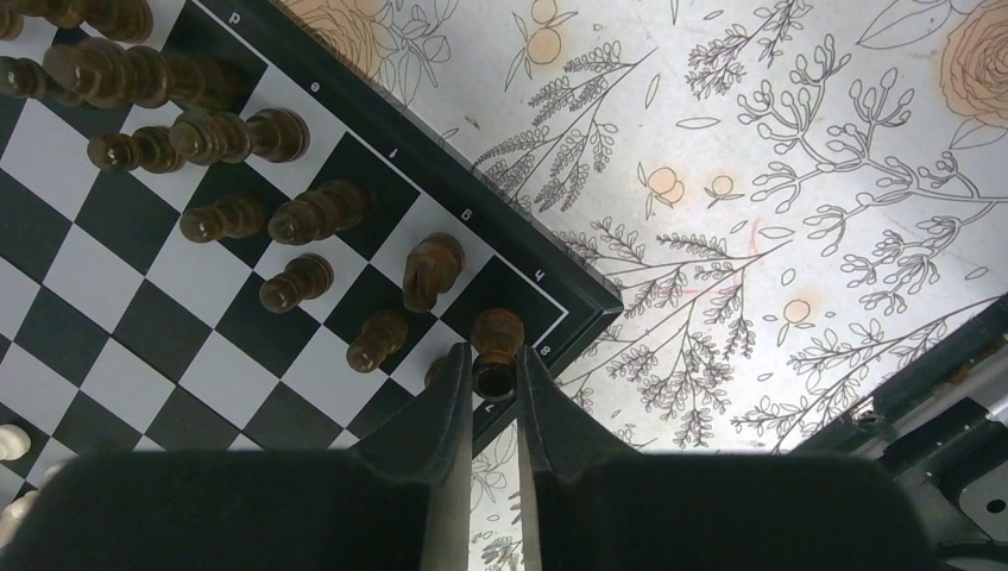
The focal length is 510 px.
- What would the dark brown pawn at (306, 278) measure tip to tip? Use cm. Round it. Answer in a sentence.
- At full length, the dark brown pawn at (306, 278) measures close to 3cm.
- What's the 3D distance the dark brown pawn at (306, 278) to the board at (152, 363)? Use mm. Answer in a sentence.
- The distance of the dark brown pawn at (306, 278) from the board at (152, 363) is about 88mm.
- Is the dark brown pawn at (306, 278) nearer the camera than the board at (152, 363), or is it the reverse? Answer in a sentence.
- From the camera's viewpoint, the closer of the dark brown pawn at (306, 278) and the board at (152, 363) is the dark brown pawn.
